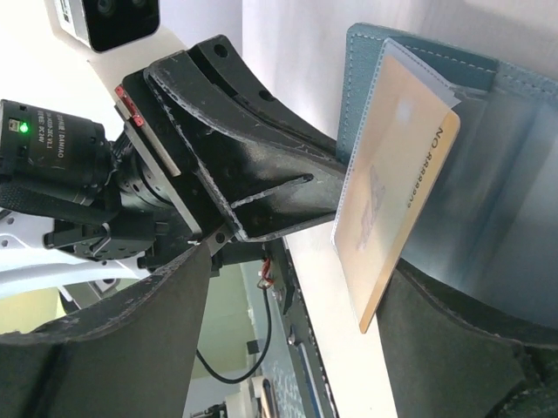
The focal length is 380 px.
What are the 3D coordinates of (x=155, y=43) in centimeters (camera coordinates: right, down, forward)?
(-6.4, -8.6, 19.7)

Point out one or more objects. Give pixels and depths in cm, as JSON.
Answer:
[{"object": "card", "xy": [391, 192], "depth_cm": 11.2}]

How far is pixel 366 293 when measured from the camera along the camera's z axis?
13.2 cm

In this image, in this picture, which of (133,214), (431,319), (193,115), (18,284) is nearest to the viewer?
(431,319)

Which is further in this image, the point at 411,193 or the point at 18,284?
the point at 18,284

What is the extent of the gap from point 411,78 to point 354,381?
0.724 ft

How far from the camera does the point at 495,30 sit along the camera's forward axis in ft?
0.332

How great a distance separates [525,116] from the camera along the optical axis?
0.094 m

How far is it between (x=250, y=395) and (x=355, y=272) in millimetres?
871

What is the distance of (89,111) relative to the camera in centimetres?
61.6

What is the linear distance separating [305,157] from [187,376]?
0.317 ft

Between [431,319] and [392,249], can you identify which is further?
[392,249]

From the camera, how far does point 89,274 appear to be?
1.345 feet

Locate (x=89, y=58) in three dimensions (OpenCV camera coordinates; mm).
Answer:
(-90, -72, 181)

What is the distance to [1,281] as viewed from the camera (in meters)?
0.393

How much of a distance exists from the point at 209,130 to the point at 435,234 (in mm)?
113

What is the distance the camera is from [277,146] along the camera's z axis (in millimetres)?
165

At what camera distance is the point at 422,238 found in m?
0.140
